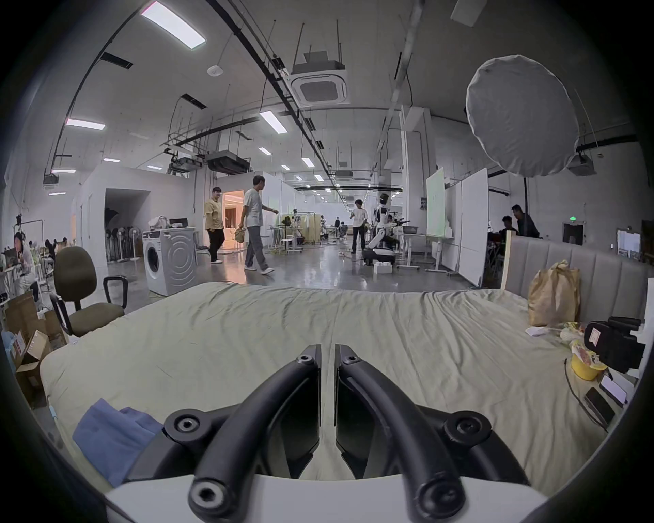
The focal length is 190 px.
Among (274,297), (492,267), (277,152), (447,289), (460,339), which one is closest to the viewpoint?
(460,339)

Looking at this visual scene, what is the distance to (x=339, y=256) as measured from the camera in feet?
16.911

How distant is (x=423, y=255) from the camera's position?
4967 mm

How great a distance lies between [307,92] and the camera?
252.6cm

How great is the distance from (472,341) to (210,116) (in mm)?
7397

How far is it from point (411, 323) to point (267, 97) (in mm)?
5826

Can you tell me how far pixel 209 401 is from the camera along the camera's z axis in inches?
10.85

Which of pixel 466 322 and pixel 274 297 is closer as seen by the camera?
pixel 466 322

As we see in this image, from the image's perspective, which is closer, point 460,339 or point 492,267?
point 460,339

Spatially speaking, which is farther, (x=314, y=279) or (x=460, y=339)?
(x=314, y=279)

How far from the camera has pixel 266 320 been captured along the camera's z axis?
0.663 m

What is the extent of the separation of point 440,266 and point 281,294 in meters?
3.951

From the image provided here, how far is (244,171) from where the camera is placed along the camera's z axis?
636.8 centimetres

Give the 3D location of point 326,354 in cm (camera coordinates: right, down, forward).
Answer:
(-0.4, 24.7, 48.4)

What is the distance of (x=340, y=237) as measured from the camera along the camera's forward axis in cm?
688.0

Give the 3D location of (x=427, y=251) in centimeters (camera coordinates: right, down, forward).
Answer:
(276.6, -29.4, 491.2)

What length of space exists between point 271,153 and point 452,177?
685.5cm

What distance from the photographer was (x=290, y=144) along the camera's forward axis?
630.2cm

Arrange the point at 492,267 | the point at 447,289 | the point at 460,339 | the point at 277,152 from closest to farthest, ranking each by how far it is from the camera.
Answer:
the point at 460,339 < the point at 447,289 < the point at 492,267 < the point at 277,152

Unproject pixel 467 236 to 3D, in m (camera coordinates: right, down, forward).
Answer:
(2.343, -0.441, 2.690)

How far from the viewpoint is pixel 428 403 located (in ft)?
0.955

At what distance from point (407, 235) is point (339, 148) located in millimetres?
4984

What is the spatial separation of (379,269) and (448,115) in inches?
238.06
